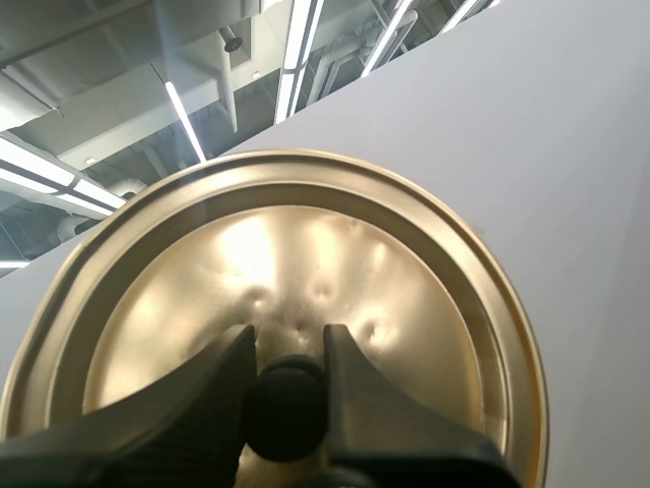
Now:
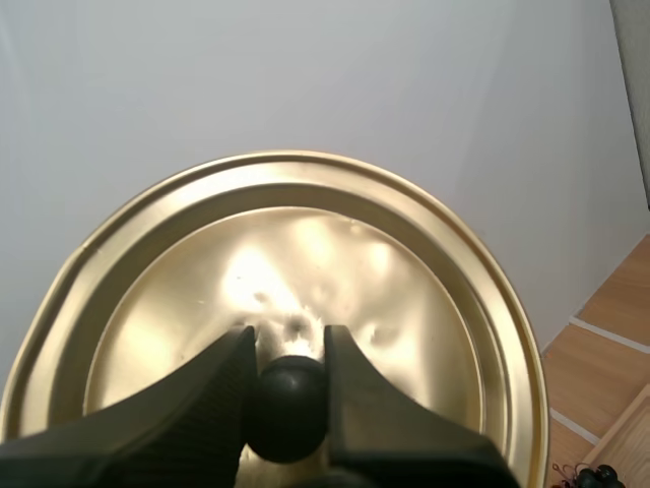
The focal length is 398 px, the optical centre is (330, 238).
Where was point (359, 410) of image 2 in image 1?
on the gripper
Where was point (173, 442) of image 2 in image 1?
on the gripper
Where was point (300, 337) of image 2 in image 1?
moved
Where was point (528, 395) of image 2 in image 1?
moved
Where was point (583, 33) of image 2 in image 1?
out of view
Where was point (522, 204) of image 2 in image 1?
out of view
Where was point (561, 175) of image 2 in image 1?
out of view
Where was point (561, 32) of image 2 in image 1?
out of view
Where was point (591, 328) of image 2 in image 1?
out of view
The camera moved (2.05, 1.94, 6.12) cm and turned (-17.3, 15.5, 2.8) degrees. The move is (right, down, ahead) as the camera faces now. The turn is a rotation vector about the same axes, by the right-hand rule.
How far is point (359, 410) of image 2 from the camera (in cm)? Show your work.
Match in image 1: it moves with the camera, so can't triangulate
Depth ≈ 6.8 cm
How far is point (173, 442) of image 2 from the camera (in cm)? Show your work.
Match in image 1: it moves with the camera, so can't triangulate
Depth ≈ 6.5 cm
